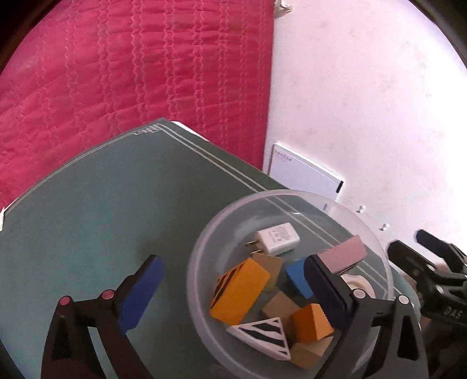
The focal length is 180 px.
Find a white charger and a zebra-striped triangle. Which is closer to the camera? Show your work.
White charger: at (277, 237), depth ≈ 19.0 cm
Zebra-striped triangle: at (263, 334), depth ≈ 11.3 cm
Compare the depths: 11.3 < 19.0
Closer to the camera: zebra-striped triangle
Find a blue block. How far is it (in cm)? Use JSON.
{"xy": [296, 277], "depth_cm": 16.0}
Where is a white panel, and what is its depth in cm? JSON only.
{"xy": [304, 174], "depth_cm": 82.2}
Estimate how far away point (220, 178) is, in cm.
29.8
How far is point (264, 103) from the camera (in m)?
0.75
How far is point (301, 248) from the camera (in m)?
0.21
